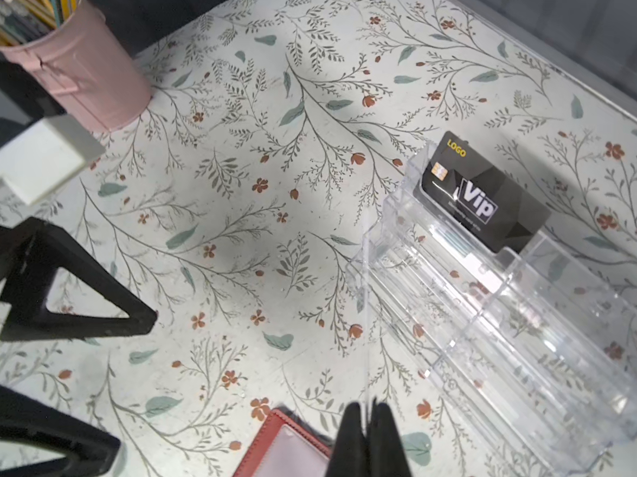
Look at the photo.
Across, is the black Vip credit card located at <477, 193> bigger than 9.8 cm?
no
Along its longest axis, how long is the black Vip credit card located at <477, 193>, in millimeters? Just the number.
84
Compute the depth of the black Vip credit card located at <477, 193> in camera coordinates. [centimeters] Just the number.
24.7
